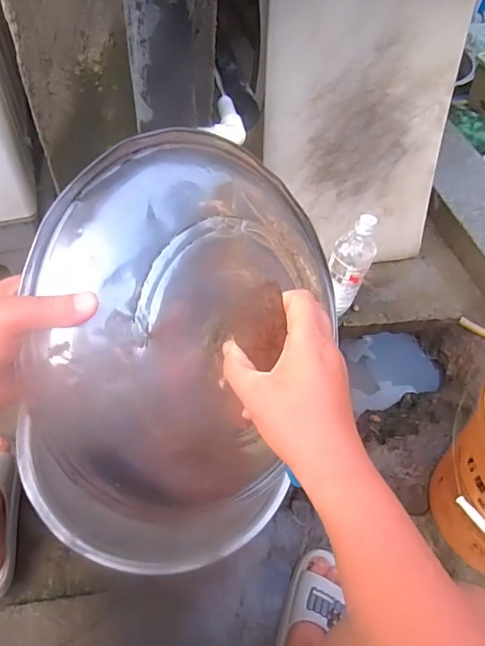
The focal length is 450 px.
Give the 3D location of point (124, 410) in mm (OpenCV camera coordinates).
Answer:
(-87, 65, 326)

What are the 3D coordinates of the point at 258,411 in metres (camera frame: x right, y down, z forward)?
(0.011, 0.064, 0.322)

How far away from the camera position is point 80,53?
1.971ft

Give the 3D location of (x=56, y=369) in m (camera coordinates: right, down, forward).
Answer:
(-0.129, 0.032, 0.303)

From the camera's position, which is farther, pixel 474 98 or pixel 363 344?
pixel 474 98

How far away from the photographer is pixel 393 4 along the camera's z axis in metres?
0.790

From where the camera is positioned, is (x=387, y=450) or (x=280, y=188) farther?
(x=387, y=450)

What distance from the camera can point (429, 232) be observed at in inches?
56.32

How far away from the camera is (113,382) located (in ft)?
1.042

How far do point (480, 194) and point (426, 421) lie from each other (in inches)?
29.32

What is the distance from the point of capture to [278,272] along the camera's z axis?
1.373ft

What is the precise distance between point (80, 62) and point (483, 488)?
0.847 meters

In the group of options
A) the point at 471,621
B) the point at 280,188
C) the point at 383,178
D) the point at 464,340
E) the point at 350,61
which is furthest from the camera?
the point at 464,340

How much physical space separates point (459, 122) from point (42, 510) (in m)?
1.674

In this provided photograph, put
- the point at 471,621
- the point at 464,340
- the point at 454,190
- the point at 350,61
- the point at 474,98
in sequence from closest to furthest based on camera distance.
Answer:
the point at 471,621, the point at 350,61, the point at 464,340, the point at 454,190, the point at 474,98

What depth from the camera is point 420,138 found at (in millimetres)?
932

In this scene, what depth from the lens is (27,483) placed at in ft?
2.186

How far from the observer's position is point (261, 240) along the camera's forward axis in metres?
0.402

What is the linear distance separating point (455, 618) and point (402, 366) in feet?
3.670

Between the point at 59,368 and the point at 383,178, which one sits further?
the point at 383,178

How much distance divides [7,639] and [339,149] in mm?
1028

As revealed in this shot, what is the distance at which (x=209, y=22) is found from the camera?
1.991 ft

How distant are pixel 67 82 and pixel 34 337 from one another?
1.603 ft
